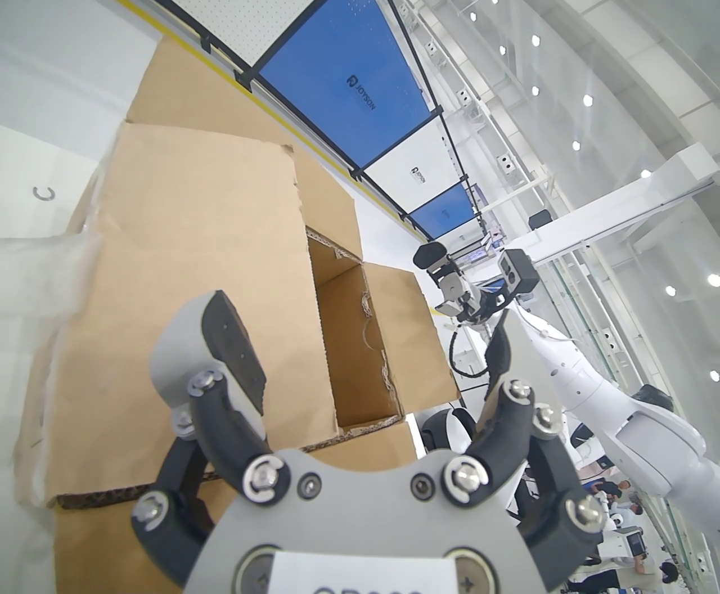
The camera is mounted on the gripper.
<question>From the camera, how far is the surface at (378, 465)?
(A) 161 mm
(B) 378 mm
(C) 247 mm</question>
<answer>C</answer>
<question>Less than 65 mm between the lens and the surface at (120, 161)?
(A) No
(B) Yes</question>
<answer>A</answer>
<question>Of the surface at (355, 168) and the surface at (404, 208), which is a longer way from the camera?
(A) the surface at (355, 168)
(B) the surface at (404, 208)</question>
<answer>B</answer>
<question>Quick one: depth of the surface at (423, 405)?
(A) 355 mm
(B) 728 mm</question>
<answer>A</answer>
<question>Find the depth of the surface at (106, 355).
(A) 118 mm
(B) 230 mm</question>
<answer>A</answer>
